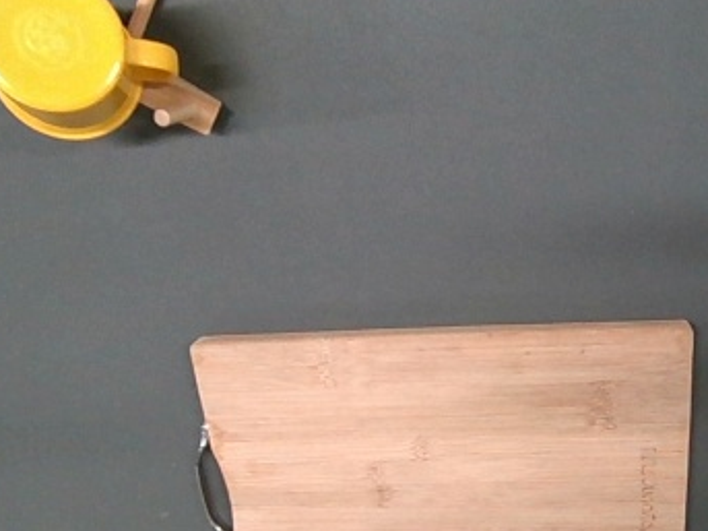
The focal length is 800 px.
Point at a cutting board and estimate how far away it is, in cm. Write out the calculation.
Position in the image: (484, 476)
Edge pixels: (221, 474), (686, 474)
Apparent size = 686 - 221 = 465 px
Physical size ≈ 32.6 cm
Depth = focal length × physical size / apparent size = 800 × 32.6 / 465 = 56.1 cm
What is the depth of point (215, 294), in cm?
53.2
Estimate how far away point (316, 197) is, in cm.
50.0
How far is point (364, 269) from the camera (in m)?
0.52
